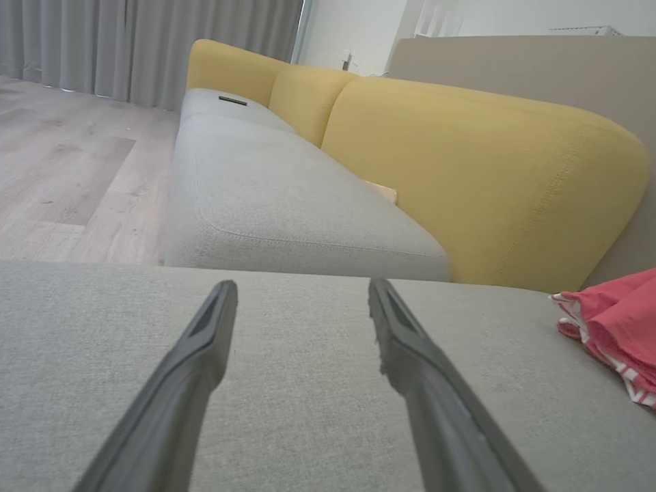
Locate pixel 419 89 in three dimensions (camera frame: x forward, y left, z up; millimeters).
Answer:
(1078, -283, 486)

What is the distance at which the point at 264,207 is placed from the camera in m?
0.592

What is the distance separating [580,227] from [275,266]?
612 mm

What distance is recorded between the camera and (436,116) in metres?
0.931

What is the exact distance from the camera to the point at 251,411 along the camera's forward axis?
0.640ft

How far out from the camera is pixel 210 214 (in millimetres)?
550

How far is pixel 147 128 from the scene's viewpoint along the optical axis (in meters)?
2.291

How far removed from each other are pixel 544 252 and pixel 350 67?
6.054 ft

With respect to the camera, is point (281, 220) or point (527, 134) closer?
point (281, 220)

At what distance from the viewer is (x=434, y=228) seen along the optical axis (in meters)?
0.861

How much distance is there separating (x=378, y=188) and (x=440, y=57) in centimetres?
74.2

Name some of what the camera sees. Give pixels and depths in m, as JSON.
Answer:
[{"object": "fat yellow cushion", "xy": [478, 177], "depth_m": 0.769}]

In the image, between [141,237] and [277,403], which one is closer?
[277,403]

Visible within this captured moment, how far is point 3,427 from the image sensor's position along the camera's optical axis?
0.468 feet

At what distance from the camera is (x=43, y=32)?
2.559m

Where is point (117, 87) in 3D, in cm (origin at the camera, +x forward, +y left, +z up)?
(294.7, 195.1, 147.3)

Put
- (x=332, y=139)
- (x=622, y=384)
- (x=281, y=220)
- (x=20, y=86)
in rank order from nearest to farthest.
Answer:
(x=622, y=384)
(x=281, y=220)
(x=332, y=139)
(x=20, y=86)

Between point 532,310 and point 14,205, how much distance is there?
4.558 feet
